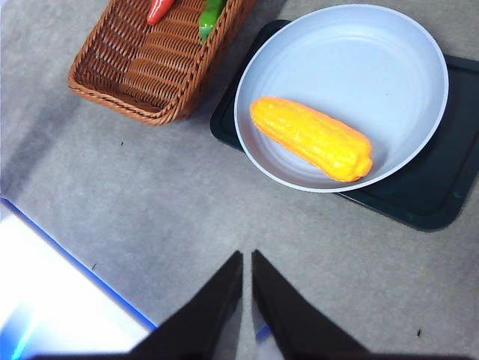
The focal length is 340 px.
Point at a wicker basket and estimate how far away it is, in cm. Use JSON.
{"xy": [147, 71], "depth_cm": 46.4}
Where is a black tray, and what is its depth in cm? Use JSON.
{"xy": [423, 195], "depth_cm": 29.2}
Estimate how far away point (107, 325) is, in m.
0.374
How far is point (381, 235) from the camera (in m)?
0.299
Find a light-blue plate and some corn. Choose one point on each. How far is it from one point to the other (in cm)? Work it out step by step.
Light-blue plate: pixel (361, 64), depth ≈ 35.0 cm
Corn: pixel (318, 138), depth ≈ 29.5 cm
Difference across the image ≈ 10.0 cm
Depth difference = 35.0 − 29.5 = 5.5 cm
Total distance = √(difference across the image² + depth difference²) = √(10.0² + 5.5²) = 11.4 cm
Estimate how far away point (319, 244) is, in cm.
31.6
